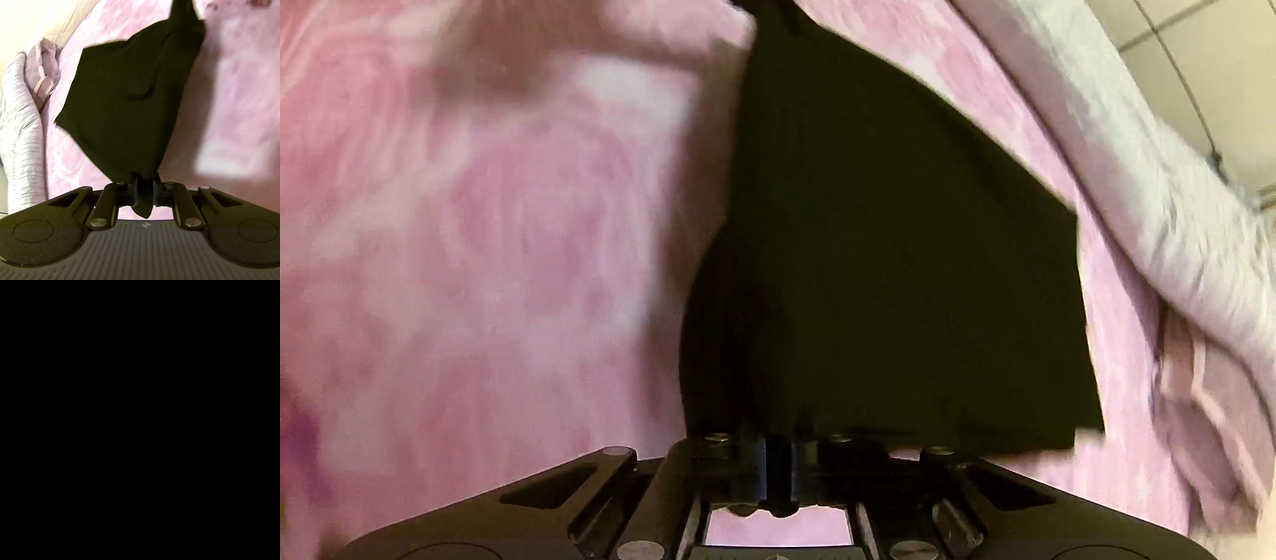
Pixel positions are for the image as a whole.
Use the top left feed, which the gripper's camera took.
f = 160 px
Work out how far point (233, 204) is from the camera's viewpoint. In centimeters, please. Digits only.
7.2

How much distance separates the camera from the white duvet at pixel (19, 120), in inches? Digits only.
21.8

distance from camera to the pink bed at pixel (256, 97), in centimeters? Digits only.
13.5

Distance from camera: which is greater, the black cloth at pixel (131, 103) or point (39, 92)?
point (39, 92)

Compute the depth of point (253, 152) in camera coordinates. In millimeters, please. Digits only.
130

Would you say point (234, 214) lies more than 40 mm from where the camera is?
yes

